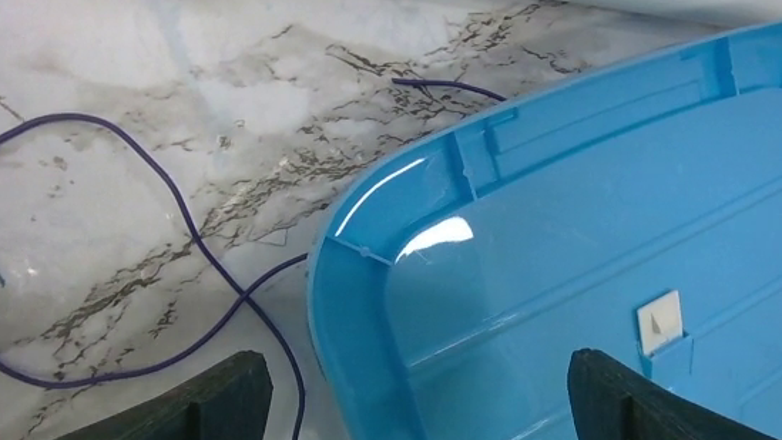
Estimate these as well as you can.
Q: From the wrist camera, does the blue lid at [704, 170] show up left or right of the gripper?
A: Right
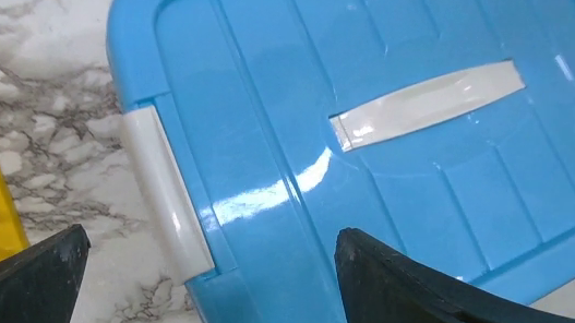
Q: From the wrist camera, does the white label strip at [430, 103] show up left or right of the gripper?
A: Right
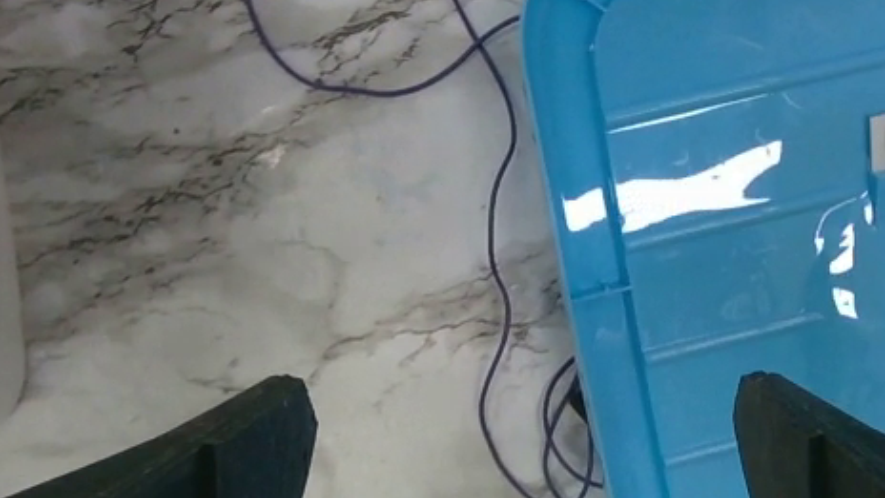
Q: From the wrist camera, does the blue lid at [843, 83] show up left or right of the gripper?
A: Right
